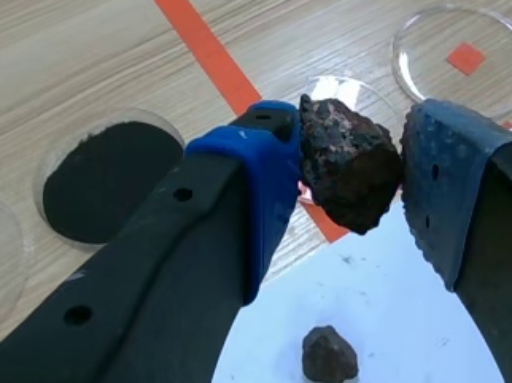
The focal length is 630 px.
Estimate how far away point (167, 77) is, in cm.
40.4
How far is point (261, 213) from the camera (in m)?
0.12
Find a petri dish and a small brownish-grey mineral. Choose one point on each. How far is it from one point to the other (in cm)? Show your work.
Petri dish: at (465, 54), depth ~ 40.8 cm
Small brownish-grey mineral: at (352, 169), depth ~ 13.8 cm
Offset in the image plane ~ 11.4 cm
Depth offset = 40.8 - 13.8 = 27.0 cm
Total distance = sqrt(offset in the image plane**2 + depth offset**2) = sqrt(11.4**2 + 27.0**2) = 29.3 cm
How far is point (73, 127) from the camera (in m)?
0.38
